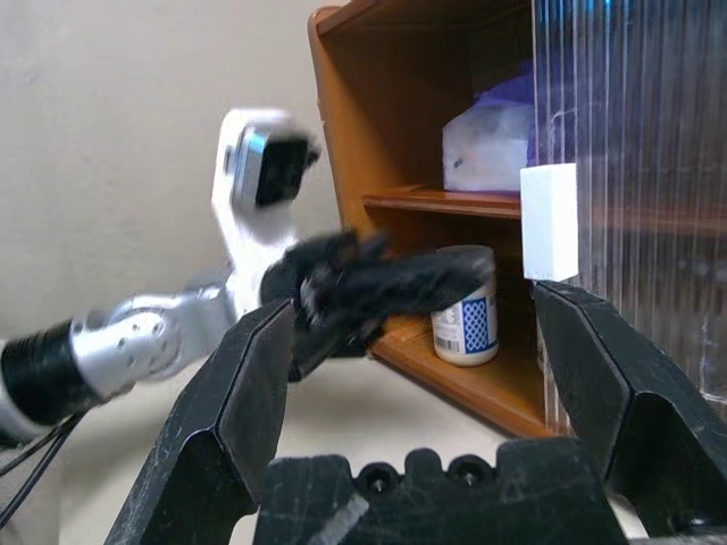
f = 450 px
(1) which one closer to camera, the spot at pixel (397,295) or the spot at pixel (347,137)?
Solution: Going with the spot at pixel (397,295).
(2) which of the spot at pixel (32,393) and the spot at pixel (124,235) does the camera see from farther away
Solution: The spot at pixel (124,235) lies farther out.
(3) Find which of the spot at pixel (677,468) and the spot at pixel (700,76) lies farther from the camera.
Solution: The farther one is the spot at pixel (700,76).
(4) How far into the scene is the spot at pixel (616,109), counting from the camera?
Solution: About 0.197m from the camera.
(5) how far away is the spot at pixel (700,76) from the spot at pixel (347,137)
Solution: ~0.283m
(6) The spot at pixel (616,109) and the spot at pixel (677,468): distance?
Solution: Close to 0.181m.
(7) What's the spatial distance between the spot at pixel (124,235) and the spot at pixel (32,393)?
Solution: Roughly 0.600m.
